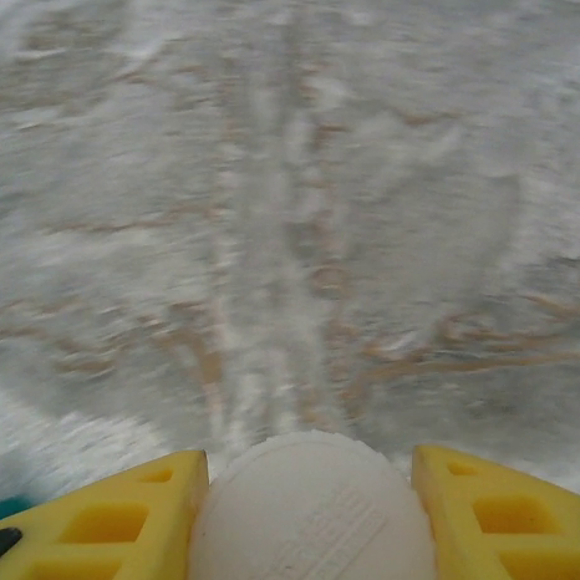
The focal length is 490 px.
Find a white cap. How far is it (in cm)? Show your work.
Position in the image: (308, 522)
Opposite edges: (201, 510), (422, 510)
Apparent span = 422 − 201 = 221 px
Physical span ≈ 3.8 cm
Distance = focal length × physical span / apparent span = 490 × 3.8 / 221 = 8.4 cm
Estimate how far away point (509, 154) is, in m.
0.134
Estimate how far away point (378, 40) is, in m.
0.147
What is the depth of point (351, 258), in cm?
14.6
